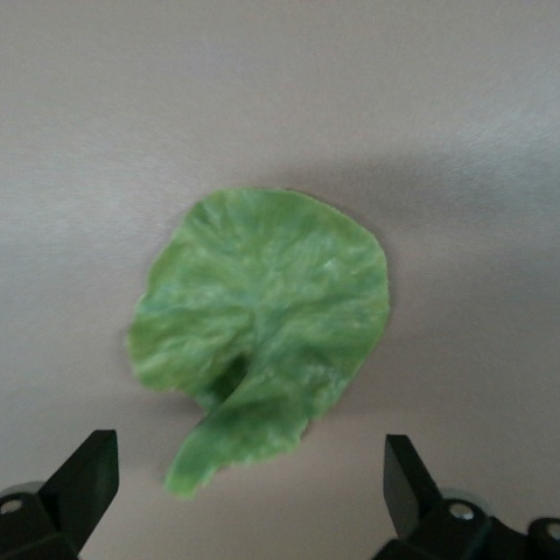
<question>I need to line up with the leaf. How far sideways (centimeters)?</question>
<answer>0.2 centimetres to the right.</answer>
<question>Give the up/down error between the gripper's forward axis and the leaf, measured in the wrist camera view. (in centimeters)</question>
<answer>4.6 centimetres up.</answer>
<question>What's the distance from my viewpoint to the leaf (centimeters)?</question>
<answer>20.5 centimetres.</answer>
